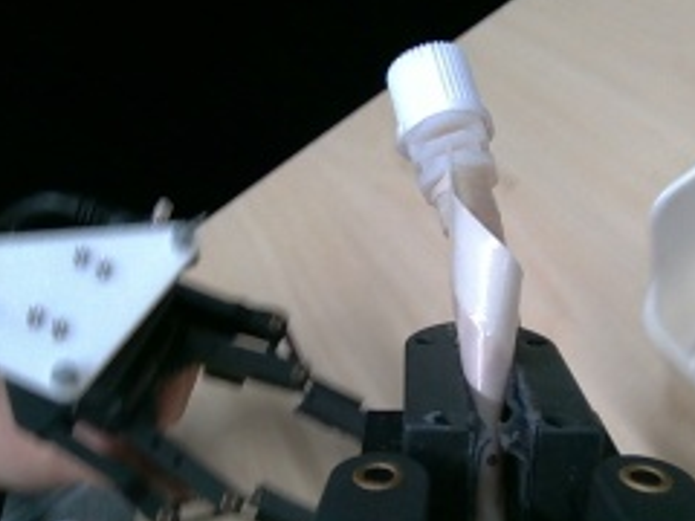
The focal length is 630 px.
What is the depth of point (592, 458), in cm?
7.5
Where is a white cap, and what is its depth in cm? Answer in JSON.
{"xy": [430, 85], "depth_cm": 12.1}
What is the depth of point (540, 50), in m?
0.433
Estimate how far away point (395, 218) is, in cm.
39.8
